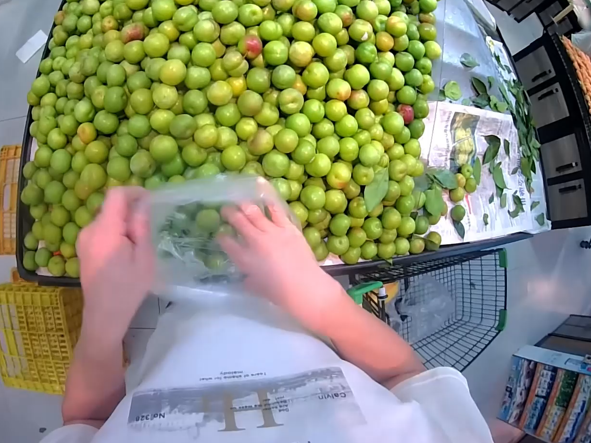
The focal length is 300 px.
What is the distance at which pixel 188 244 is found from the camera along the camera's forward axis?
1.392ft

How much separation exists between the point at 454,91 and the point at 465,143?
0.140 metres

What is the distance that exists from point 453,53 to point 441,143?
233 millimetres

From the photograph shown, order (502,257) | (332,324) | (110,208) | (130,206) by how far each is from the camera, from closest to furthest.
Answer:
(110,208) < (130,206) < (332,324) < (502,257)

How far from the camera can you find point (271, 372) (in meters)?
0.254

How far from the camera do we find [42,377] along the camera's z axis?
2.057ft

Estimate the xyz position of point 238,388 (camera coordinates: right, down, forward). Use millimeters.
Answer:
(-44, 148, 229)

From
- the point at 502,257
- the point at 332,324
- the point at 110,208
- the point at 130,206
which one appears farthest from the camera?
the point at 502,257

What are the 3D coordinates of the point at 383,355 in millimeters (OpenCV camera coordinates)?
(117, 169, 341)

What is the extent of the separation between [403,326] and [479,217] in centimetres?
72.6

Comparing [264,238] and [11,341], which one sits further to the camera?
[11,341]

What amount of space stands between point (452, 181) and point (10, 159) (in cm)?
136.8

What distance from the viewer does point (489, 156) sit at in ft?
2.333

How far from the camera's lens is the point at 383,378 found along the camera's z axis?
13.41 inches

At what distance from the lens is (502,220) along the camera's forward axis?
2.415 ft

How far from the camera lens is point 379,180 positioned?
19.95 inches

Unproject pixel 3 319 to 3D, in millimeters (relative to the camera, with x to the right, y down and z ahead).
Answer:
(-959, 363, 594)

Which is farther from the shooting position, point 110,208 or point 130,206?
point 130,206

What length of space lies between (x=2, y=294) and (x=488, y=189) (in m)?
1.580

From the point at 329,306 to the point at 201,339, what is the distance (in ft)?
0.476

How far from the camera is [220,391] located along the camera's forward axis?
0.222 m

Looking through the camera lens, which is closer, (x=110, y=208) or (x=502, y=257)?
(x=110, y=208)

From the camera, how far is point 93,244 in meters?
0.202
